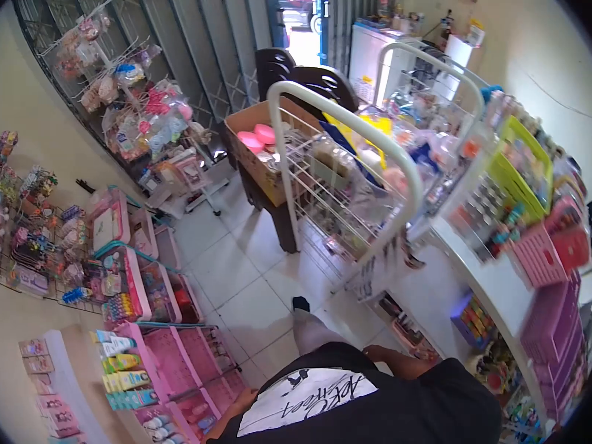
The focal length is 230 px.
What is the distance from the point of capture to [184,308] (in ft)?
3.815

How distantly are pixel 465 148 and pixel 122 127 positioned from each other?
4.302 ft

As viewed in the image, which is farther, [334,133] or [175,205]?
[175,205]

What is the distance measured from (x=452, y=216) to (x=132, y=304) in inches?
43.85

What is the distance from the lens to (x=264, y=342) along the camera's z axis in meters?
1.247

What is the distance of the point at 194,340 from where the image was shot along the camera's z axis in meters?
0.995

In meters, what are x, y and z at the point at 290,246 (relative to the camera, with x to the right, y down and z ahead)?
(-0.034, 0.148, 1.358)

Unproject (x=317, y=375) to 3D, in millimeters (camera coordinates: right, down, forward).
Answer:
(45, 291, 360)

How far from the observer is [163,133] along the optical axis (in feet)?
2.453

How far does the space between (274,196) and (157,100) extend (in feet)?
2.166

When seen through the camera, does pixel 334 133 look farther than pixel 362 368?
No

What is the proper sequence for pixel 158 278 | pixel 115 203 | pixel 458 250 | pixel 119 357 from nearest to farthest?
pixel 458 250, pixel 119 357, pixel 115 203, pixel 158 278

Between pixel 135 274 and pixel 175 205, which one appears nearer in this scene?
pixel 135 274

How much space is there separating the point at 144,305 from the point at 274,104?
2.854 feet

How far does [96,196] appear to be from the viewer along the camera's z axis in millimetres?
851

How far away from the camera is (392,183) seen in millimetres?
379

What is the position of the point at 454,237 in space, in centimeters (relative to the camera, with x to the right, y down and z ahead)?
(32.3, 3.3, 38.2)

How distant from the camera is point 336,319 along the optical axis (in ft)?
4.354

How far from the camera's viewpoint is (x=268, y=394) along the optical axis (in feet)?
1.103

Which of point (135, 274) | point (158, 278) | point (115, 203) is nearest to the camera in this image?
point (135, 274)

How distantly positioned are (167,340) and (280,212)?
76.9 cm

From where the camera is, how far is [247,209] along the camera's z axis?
1691 millimetres

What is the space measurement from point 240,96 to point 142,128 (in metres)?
1.013
